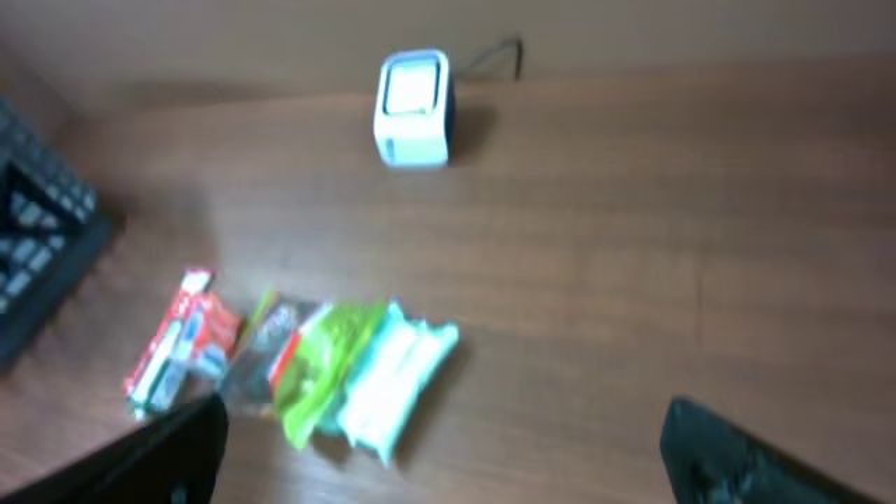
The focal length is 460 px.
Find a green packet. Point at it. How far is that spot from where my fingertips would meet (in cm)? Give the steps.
Where the fingertips would meet: at (442, 417), depth ~ 9.5 cm
Green packet: at (331, 347), depth ~ 41.4 cm
Forward = object depth - fingertip depth = 41.4 - 9.5 = 31.9 cm
Right of the fingertips ~ -10.3 cm
Down from the fingertips ~ 5.4 cm
Straight-line distance = sqrt(forward**2 + right**2 + down**2) = sqrt(31.9**2 + (-10.3)**2 + 5.4**2) = 34.0 cm
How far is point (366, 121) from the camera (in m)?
0.665
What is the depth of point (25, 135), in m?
0.522
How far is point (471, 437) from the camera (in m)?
0.379
